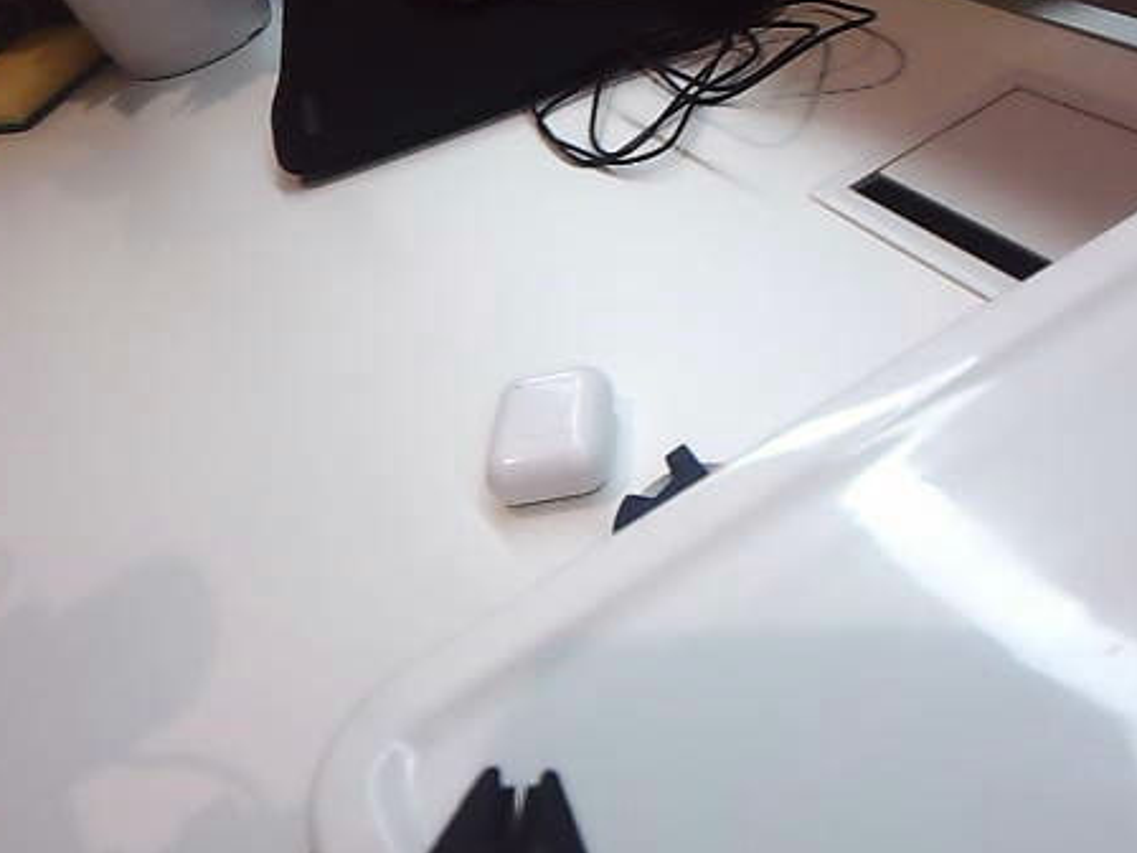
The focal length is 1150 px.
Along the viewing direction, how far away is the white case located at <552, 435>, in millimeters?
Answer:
approximately 398 mm
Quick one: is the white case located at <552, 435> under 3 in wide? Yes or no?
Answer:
yes
